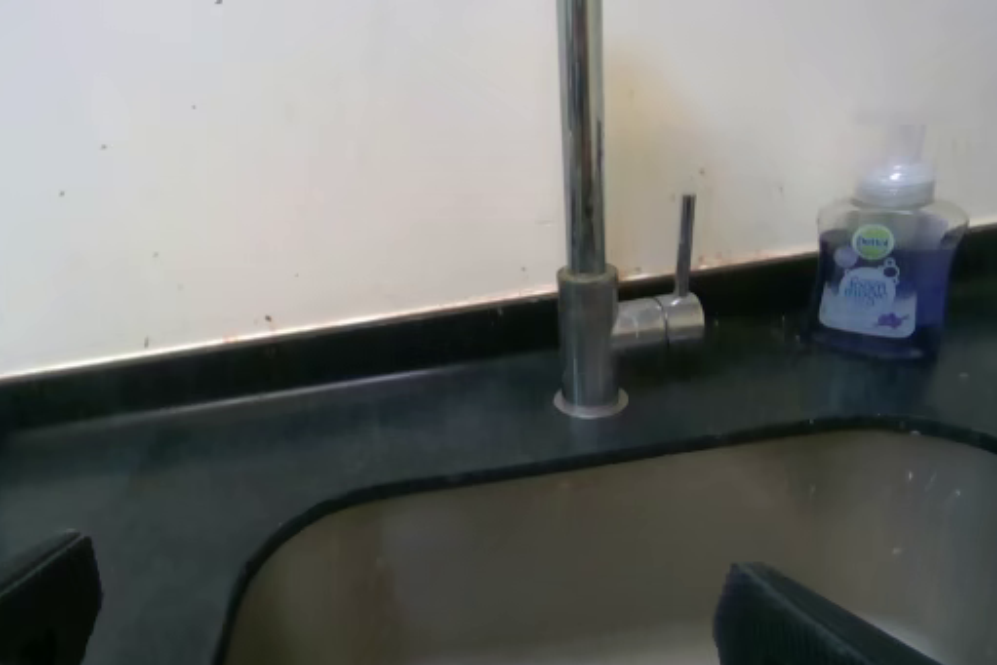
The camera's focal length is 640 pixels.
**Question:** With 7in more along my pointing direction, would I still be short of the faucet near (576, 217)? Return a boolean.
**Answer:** True

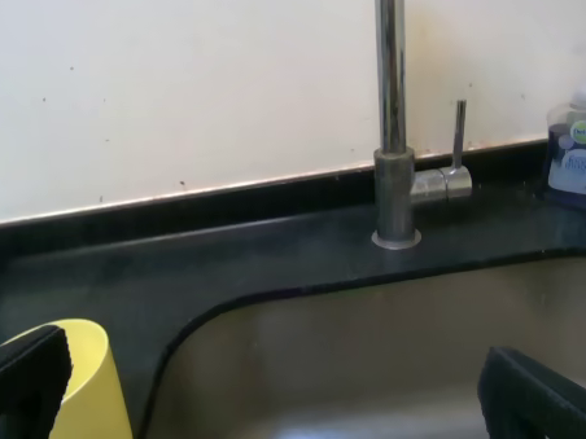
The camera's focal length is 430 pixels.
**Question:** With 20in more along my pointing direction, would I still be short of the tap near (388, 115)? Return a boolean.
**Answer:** False

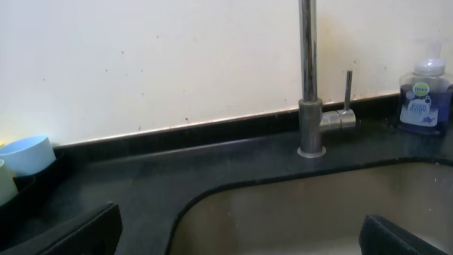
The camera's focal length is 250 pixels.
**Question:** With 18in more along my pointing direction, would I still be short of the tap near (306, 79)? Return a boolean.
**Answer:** False

